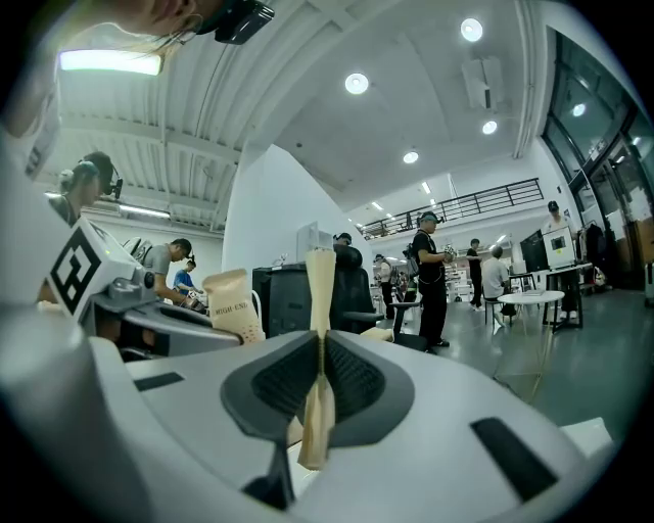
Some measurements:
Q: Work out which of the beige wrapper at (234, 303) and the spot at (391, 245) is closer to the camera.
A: the beige wrapper at (234, 303)
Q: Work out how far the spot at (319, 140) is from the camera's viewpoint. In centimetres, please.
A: 466.4 centimetres
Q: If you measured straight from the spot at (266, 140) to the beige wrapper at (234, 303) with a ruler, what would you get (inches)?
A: 76.0 inches
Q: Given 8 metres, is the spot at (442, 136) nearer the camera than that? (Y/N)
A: Y
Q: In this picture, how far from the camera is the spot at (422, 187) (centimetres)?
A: 555.6 centimetres
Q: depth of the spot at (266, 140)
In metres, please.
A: 1.392 metres
